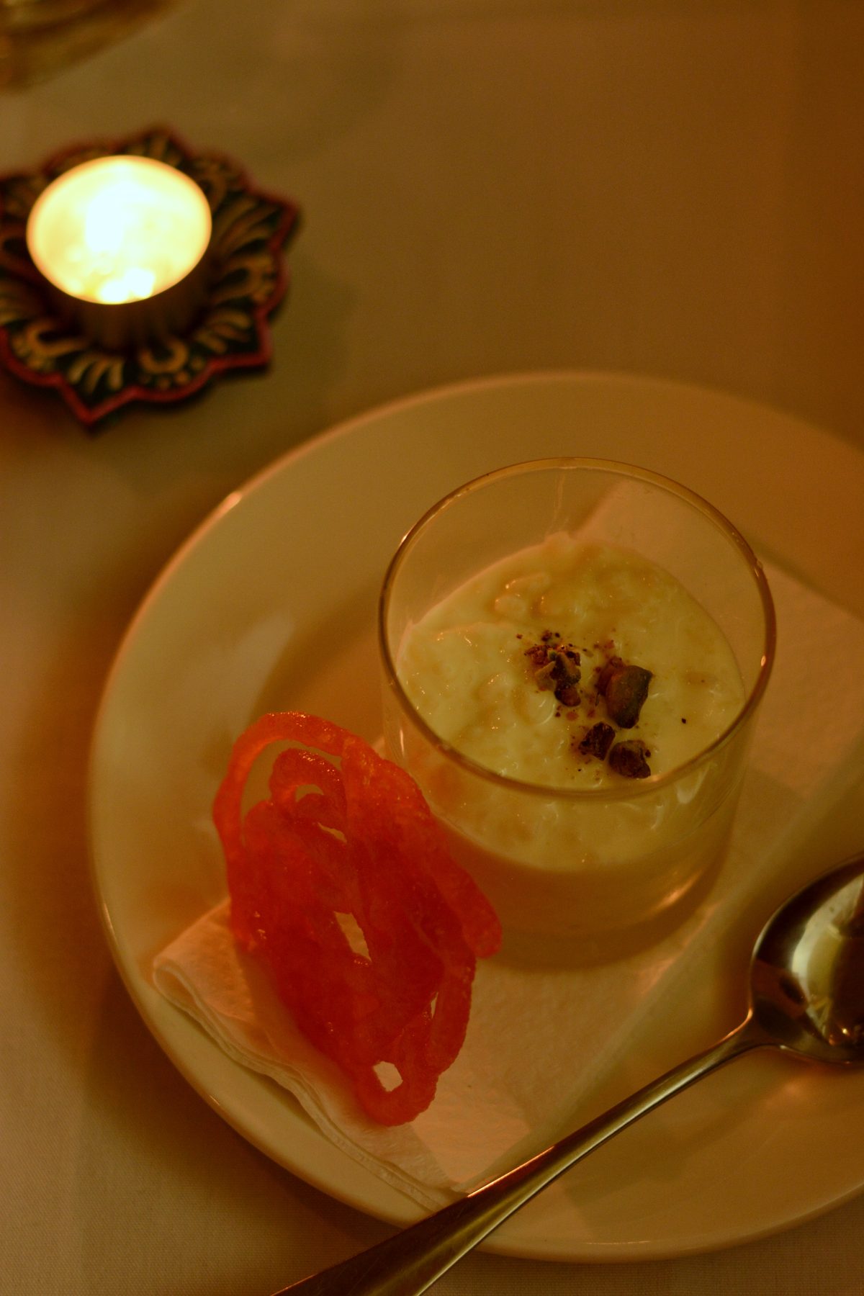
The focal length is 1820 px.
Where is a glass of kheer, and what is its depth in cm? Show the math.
Position in the image: (578, 693)
Endpoints: (559, 459), (597, 945)
Span in pixels = √((597 − 559)² + (945 − 459)²) = 487 px
True span ≈ 8.6 cm
Distance from the camera = focal length × true span ÷ span in pixels = 1820 × 8.6 ÷ 487 = 32.1 cm
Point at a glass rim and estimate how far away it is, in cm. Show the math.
Position in the image: (541, 787)
Endpoints: (377, 628), (773, 635)
Span in pixels = √((773 − 377)² + (635 − 628)²) = 396 px
True span ≈ 6.7 cm
Distance from the camera = focal length × true span ÷ span in pixels = 1820 × 6.7 ÷ 396 = 30.8 cm
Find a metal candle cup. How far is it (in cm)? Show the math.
Position in the image: (122, 248)
Endpoints: (93, 160), (155, 338)
Span in pixels = √((155 − 93)² + (338 − 160)²) = 188 px
True span ≈ 4.3 cm
Distance from the camera = focal length × true span ÷ span in pixels = 1820 × 4.3 ÷ 188 = 41.6 cm
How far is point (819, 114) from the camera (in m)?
0.46
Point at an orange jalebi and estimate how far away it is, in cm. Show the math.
Position in the image: (342, 891)
Endpoints: (276, 716), (428, 1104)
Span in pixels = √((428 − 276)² + (1104 − 716)²) = 417 px
True span ≈ 7.0 cm
Distance from the camera = focal length × true span ÷ span in pixels = 1820 × 7.0 ÷ 417 = 30.6 cm
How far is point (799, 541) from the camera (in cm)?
36.7
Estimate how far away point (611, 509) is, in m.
0.34
